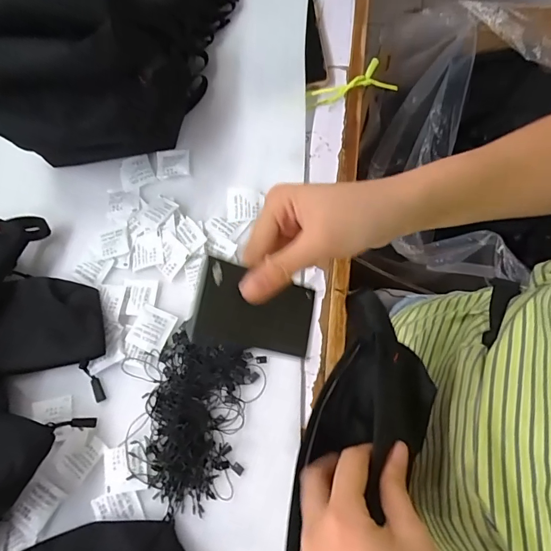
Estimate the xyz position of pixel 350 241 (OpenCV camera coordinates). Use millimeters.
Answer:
(46, -21, 248)

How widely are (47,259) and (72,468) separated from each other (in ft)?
0.74

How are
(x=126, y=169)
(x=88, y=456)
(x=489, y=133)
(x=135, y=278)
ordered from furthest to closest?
(x=489, y=133), (x=126, y=169), (x=135, y=278), (x=88, y=456)

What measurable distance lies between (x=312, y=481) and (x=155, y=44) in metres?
0.43

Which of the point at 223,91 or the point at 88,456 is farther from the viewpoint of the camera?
the point at 223,91

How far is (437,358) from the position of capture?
371 mm

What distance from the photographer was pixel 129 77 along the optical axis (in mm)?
415

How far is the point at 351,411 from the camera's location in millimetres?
325

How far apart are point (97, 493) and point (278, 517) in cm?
16.8

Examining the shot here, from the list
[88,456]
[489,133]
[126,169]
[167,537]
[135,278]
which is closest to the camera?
[167,537]

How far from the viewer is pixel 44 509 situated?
37.1 centimetres

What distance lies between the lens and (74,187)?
1.613 ft

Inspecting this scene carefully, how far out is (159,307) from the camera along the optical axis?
425mm

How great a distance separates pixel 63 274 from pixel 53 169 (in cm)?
14.4

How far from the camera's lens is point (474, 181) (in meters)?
0.28

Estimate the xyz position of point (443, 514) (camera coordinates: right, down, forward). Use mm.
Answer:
(121, 172, 292)

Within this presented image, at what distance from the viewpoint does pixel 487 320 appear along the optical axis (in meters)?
0.37

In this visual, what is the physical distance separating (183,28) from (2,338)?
0.40 metres

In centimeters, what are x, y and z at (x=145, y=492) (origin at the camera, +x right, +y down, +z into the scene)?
(-11.8, 19.7, 36.7)

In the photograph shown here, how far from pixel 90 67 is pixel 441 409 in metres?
0.45

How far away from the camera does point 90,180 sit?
493 millimetres

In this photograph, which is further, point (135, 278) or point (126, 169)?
point (126, 169)

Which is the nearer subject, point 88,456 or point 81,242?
point 88,456
